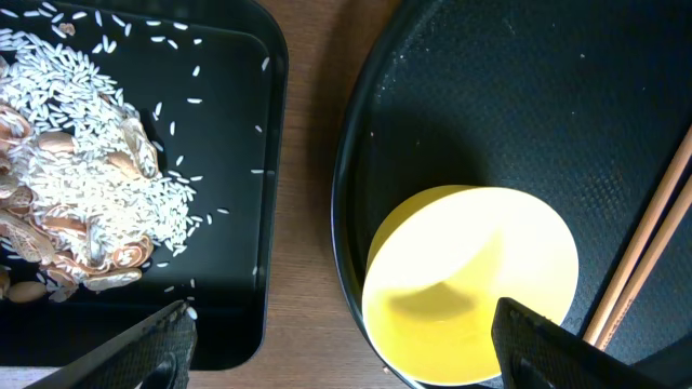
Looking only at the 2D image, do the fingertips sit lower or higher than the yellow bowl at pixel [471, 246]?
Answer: lower
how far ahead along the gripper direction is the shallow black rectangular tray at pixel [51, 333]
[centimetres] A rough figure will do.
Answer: about 7 cm
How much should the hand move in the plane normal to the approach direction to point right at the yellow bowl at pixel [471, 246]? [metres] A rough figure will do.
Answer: right 0.08 m / down 0.05 m
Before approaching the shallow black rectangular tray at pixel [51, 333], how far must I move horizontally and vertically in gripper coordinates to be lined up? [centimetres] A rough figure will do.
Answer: left 16 cm / down 8 cm
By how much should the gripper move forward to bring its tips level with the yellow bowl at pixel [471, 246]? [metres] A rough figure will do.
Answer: about 0.11 m
